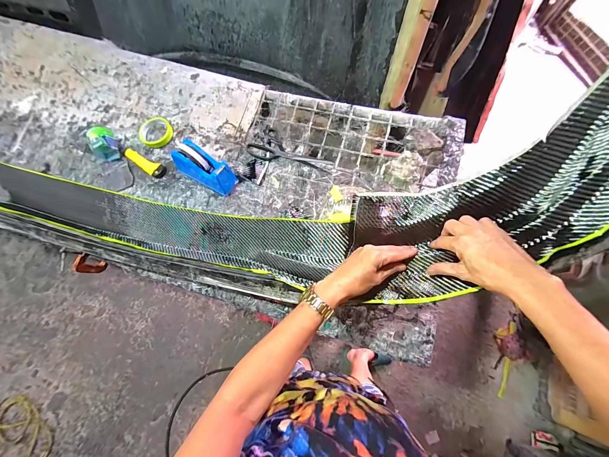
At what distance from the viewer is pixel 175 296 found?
4.683 ft

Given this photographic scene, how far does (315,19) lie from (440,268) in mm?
1323

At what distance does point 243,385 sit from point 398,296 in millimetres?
275

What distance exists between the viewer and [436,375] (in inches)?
51.50

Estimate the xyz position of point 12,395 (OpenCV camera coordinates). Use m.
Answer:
(-1.485, 0.850, 1.374)

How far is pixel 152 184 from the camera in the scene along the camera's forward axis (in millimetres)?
754

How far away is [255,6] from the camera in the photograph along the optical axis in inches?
50.93

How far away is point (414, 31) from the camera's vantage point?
104.1cm

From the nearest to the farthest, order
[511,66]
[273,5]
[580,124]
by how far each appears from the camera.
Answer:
[580,124], [273,5], [511,66]

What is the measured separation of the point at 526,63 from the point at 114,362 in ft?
10.409

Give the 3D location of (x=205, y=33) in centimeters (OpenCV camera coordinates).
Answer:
(-52.6, -103.1, 142.9)

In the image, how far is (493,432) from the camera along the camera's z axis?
1.235 metres

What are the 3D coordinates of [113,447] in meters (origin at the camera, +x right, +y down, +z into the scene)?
(-0.887, 1.016, 1.251)

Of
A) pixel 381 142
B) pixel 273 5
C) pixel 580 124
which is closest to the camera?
pixel 580 124

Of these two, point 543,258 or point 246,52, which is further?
point 246,52

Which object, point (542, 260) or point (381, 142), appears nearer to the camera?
point (542, 260)

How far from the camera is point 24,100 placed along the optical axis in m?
0.851

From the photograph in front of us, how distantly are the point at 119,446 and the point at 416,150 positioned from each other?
69.58 inches

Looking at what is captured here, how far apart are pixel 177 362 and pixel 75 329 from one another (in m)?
0.603

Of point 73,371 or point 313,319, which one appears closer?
point 313,319

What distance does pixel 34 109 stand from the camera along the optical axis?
2.753 ft

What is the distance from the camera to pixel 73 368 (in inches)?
54.21

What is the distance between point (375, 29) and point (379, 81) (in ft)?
0.698
